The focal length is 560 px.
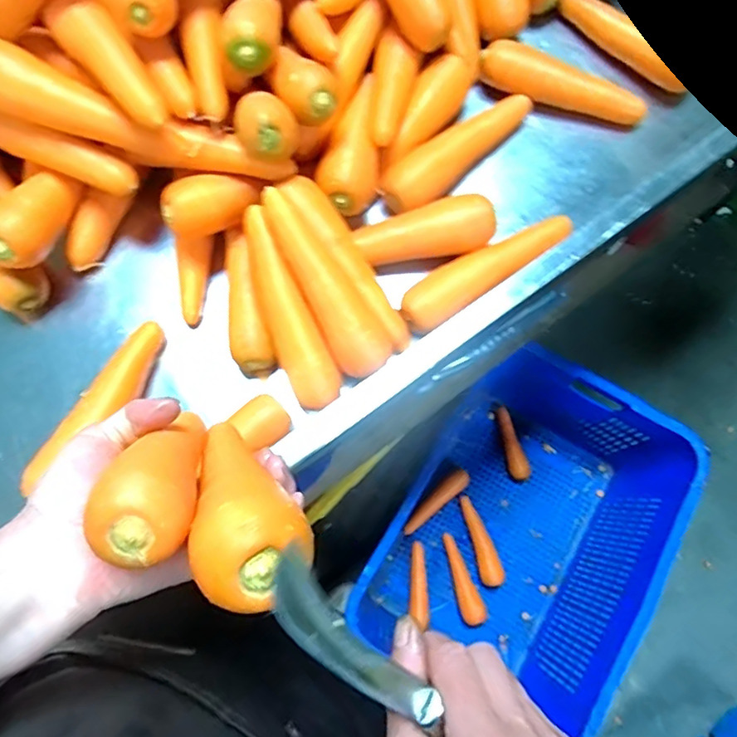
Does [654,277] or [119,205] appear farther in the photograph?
[654,277]

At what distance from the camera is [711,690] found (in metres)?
1.166

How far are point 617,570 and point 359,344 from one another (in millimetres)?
848

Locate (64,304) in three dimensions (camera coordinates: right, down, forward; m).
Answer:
(-0.283, -0.060, 0.525)

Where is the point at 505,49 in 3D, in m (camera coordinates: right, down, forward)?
(0.133, -0.311, 0.549)

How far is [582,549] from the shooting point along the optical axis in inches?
46.60

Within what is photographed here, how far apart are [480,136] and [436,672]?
467 mm

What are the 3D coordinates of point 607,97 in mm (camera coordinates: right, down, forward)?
(238, -270, 561)

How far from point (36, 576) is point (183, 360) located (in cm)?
51.1

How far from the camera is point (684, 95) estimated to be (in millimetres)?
584

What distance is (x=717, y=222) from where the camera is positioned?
56.63 inches

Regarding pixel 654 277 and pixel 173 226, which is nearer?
pixel 173 226

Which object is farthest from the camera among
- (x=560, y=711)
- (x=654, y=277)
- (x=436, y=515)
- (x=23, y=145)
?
(x=654, y=277)

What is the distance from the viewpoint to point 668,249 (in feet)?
4.591

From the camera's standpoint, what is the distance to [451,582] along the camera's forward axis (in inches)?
46.35

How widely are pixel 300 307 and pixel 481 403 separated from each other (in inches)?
34.08

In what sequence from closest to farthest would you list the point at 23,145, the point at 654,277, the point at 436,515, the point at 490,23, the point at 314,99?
the point at 314,99 < the point at 23,145 < the point at 490,23 < the point at 436,515 < the point at 654,277

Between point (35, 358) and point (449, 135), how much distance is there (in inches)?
17.05

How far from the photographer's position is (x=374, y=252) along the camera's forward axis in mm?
509

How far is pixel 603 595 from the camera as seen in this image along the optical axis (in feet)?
3.423

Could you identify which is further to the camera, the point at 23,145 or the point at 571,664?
the point at 571,664

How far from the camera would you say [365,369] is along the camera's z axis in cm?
46.8

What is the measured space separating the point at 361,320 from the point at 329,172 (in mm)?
133
